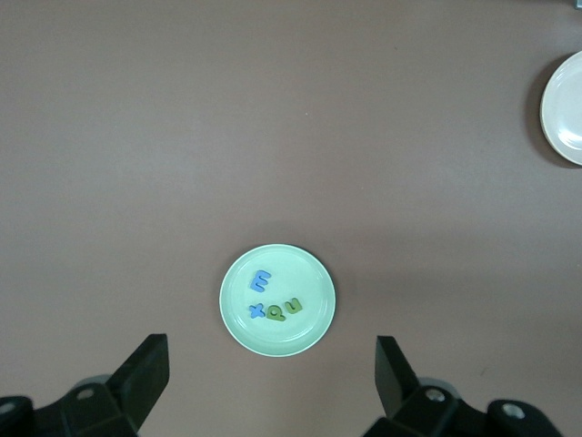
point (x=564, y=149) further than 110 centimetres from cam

nope

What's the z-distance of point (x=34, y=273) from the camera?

Around 62 centimetres.

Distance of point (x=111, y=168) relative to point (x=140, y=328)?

Somewhere around 29 centimetres.

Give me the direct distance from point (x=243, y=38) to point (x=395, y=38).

Close to 26 centimetres.

